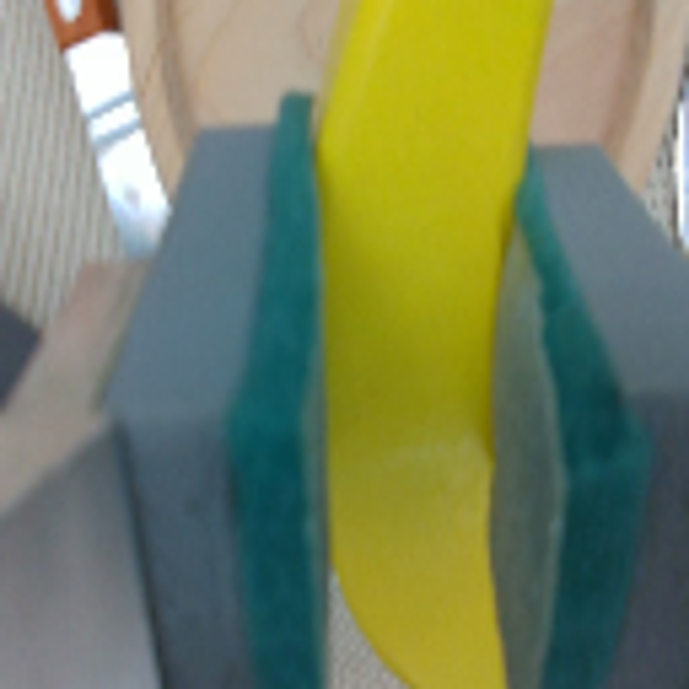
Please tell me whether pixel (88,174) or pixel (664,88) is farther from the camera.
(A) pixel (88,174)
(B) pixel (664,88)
(A)
